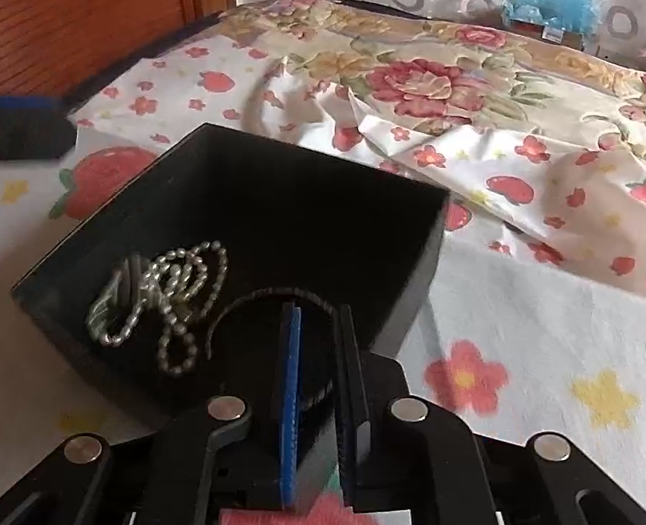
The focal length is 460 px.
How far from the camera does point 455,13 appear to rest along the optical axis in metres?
1.692

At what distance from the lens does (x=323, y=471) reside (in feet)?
0.450

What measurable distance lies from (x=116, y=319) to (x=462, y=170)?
62.3cm

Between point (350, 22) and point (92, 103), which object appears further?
point (350, 22)

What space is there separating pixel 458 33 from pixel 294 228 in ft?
3.680

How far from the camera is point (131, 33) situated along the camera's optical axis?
1000 millimetres

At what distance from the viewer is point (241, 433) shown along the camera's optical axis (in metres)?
0.079

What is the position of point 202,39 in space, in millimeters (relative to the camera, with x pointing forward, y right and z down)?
(1002, -296, -540)

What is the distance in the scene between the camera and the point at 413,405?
0.082 metres

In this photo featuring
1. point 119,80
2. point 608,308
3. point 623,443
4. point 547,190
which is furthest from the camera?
point 119,80

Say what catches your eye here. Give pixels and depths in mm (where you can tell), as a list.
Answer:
- bangle [274,299]
- bed [539,337]: 192 mm
- black box [240,217]: 232 mm
- pearl necklace [158,292]

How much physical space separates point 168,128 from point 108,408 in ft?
2.212

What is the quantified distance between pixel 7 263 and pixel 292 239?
17.8 centimetres

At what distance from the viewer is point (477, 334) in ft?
0.643

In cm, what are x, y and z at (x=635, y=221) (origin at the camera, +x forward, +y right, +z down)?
(51.1, 41.9, -4.2)

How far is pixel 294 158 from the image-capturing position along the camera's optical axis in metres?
0.199

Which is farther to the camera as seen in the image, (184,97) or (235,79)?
(235,79)

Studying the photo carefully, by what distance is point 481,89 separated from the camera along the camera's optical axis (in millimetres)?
915
